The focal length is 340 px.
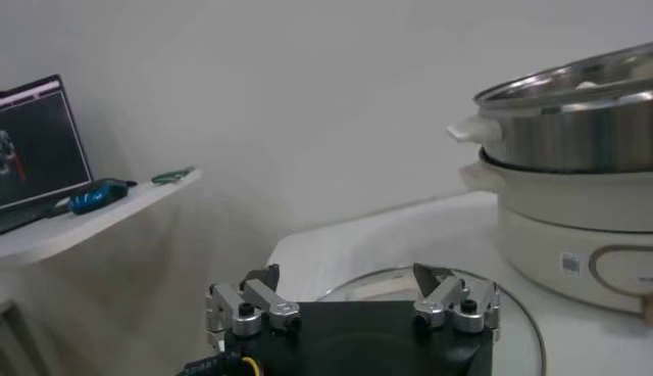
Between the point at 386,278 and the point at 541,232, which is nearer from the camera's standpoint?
the point at 541,232

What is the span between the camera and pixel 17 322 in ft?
3.19

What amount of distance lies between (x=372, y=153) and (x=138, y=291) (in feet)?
2.37

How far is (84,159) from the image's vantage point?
2.268 ft

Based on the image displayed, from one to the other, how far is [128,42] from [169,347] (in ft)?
2.58

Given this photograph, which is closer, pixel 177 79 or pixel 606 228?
pixel 606 228

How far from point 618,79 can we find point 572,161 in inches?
10.46

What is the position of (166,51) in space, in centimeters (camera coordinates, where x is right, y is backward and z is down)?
(-34.3, -69.9, -29.3)

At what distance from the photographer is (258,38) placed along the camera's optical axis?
671 millimetres

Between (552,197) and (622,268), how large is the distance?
0.08 metres

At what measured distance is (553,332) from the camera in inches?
12.69

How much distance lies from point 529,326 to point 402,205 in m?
0.42

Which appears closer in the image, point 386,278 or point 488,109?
point 488,109

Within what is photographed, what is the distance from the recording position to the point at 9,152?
2.319 ft

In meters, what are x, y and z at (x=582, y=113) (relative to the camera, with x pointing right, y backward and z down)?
(0.211, -0.278, -0.065)

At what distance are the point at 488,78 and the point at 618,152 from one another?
1.401ft

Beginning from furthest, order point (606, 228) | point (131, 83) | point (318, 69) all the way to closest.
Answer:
point (131, 83)
point (318, 69)
point (606, 228)

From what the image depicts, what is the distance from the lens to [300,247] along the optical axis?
68.3 centimetres

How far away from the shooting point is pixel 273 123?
71.8 cm

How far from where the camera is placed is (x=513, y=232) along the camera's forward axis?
399 millimetres

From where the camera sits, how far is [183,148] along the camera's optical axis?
2.491 feet

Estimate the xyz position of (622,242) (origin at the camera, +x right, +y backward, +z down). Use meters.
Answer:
(0.260, -0.294, 0.046)

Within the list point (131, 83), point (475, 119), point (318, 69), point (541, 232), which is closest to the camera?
point (541, 232)
